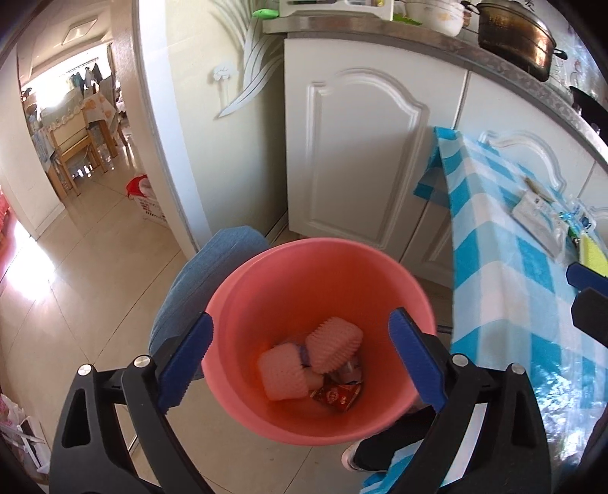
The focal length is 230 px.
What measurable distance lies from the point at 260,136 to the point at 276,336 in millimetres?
530

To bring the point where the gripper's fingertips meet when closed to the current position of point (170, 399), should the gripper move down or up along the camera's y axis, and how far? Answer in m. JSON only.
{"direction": "down", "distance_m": 0.018}

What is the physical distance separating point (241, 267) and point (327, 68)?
45.7cm

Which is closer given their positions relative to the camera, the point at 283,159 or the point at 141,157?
the point at 141,157

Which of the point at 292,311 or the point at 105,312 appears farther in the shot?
the point at 105,312

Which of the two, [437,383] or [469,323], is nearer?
[437,383]

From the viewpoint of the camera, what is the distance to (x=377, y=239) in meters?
0.688

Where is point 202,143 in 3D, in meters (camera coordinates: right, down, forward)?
(-0.213, -0.227, 0.438)

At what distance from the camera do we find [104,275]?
2.741ft

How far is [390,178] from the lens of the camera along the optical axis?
52.8 centimetres

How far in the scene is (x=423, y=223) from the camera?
1.858 ft

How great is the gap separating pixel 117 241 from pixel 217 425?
1.054 metres

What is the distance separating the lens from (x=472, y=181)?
23.4cm

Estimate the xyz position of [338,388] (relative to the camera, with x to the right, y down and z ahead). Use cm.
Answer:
(6.3, 23.4, 33.3)

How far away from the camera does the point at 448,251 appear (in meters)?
0.584

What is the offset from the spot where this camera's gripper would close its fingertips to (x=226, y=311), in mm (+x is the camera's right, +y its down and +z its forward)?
(-71, 27, 81)

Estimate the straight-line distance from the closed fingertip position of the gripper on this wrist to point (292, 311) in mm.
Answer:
207

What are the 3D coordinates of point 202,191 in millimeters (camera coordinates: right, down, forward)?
(-227, -131, 496)

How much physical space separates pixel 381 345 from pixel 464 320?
168mm

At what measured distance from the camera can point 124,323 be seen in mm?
692

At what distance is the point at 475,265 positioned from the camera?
166 mm

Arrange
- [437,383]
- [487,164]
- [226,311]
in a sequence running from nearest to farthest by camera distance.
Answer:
1. [437,383]
2. [226,311]
3. [487,164]

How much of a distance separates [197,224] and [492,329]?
1.725 ft

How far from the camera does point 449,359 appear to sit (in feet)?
0.213

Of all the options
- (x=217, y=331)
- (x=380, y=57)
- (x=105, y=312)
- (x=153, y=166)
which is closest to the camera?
(x=217, y=331)

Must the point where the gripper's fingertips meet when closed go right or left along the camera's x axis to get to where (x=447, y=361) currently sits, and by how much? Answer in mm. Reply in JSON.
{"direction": "right", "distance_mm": 54}

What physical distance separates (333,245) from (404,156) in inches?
14.03
